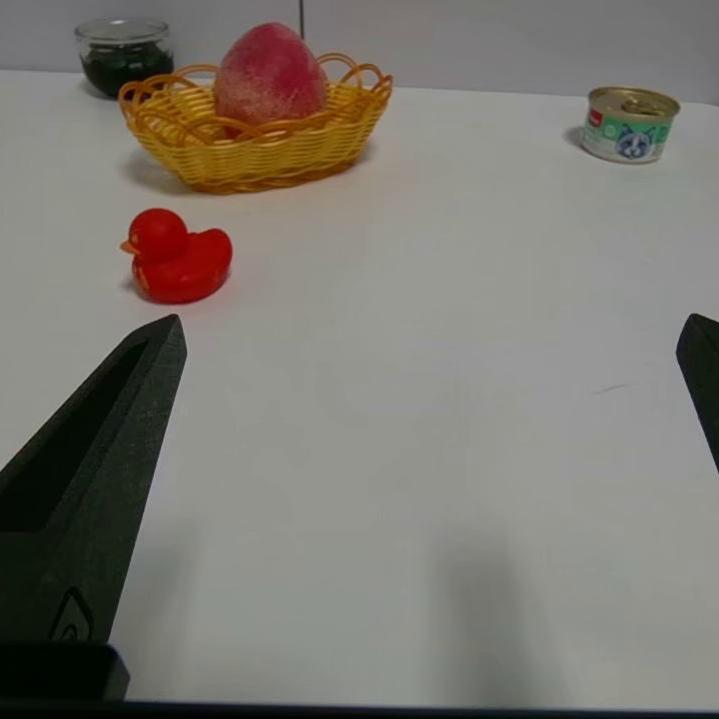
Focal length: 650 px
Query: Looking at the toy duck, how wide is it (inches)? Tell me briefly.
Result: The width of the toy duck is 2 in.
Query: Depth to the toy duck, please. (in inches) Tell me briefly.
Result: The toy duck has a depth from the camera of 12 in.
